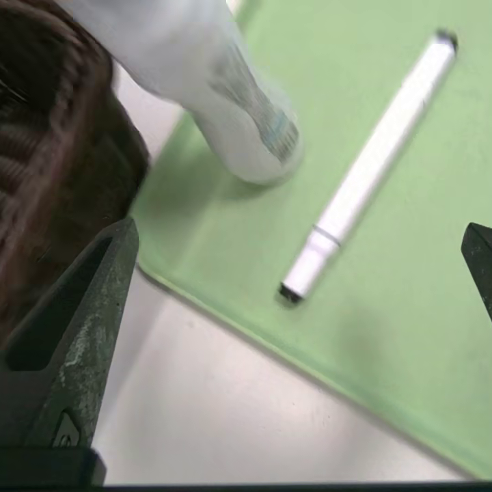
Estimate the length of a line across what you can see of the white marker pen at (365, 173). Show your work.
Real span ≈ 15.1 cm
Edge pixels: (288, 299), (452, 34)
Apparent span = √((452 - 288)² + (299 - 34)²) = 312 px
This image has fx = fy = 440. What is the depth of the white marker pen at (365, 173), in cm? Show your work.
Distance from the camera = focal length × real span / apparent span = 440 × 15.1 / 312 = 21.3 cm
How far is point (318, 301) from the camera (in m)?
0.22
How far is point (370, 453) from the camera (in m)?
0.20
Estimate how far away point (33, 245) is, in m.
0.17
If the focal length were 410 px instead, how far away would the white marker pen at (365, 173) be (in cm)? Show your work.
Distance from the camera = focal length × real span / apparent span = 410 × 15.1 / 312 = 19.8 cm
